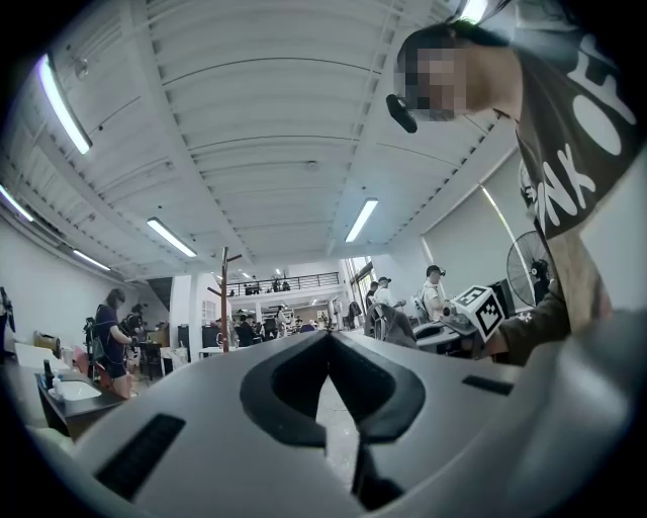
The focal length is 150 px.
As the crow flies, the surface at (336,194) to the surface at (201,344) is 443 cm.
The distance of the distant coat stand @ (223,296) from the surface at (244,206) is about 178 cm.
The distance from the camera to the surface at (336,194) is 226 cm.
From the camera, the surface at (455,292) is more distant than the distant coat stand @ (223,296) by 191 cm.
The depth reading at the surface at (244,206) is 209 cm.
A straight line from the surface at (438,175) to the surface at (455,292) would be 242 cm long.
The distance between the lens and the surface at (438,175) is 207 cm.
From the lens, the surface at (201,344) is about 279 cm away.
